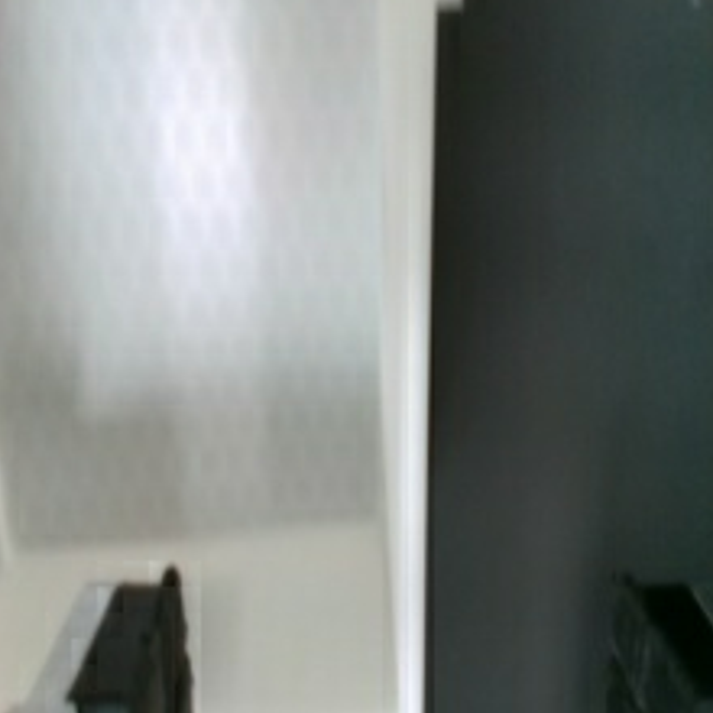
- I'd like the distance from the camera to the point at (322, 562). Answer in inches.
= 5.4
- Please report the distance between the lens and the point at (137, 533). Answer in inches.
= 5.4
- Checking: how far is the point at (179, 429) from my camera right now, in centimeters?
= 13.3
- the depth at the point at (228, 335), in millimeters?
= 128
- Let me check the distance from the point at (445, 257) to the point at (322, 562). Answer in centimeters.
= 5.5
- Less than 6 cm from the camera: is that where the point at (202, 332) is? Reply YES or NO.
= NO.
